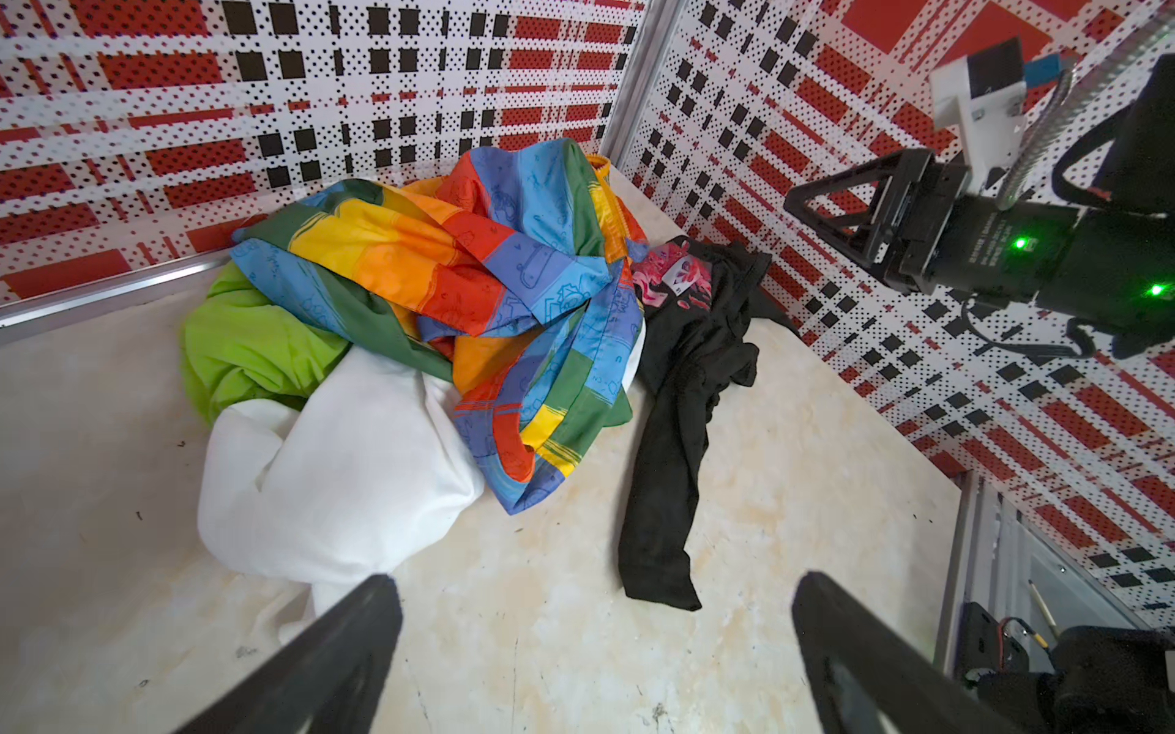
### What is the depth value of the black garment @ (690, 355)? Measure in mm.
454 millimetres

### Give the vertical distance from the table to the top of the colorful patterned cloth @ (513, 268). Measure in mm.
146 millimetres

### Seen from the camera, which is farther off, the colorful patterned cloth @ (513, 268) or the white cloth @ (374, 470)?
The colorful patterned cloth

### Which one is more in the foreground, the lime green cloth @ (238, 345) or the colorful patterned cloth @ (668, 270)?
The lime green cloth

